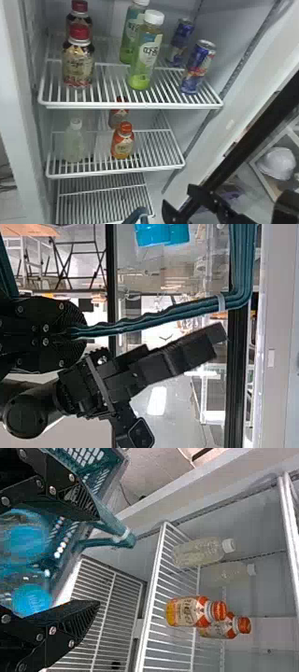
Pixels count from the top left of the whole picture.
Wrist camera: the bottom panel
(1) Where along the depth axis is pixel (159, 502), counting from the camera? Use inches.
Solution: About 18.8 in.
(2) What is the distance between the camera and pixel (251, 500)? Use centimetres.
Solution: Its depth is about 41.4 cm.
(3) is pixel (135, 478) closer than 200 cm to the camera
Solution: yep
